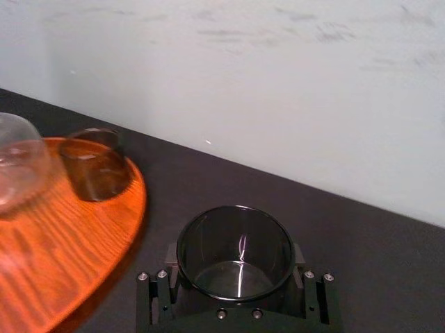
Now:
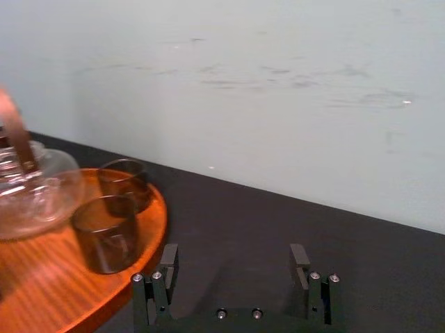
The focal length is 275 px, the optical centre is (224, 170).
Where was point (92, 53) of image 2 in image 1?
out of view
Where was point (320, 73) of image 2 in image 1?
[359, 21]
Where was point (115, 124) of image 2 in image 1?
[96, 84]
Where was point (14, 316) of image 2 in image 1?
out of view
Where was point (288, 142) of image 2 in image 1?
[304, 115]
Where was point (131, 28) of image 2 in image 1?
out of view
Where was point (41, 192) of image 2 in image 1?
out of view
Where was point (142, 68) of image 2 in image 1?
[123, 12]
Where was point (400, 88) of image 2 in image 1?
out of view
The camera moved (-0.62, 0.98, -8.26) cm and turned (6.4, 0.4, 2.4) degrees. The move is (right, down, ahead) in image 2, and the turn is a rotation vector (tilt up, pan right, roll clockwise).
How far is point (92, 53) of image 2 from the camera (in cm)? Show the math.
Same point in image 1: out of view, so can't triangulate
Depth by eye: about 52.7 cm
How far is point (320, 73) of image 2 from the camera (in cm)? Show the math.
Same point in image 1: (359, 21)
Lens distortion: small
Corrected for the turn = (359, 21) rotated by (-6.4, -0.4, -2.4) degrees = (344, 54)
Shift in x = 344 - 320 = 24 px
Pixels from centre = 344 - 224 = 120 px
Depth = (focal length * move right - pixels from centre * move ahead) / shift = (275 * (-0.62) - 120 * (-8.26)) / 24 = (-170.5 - (-991.2)) / 24 = 820.7 / 24 = 34.2 cm
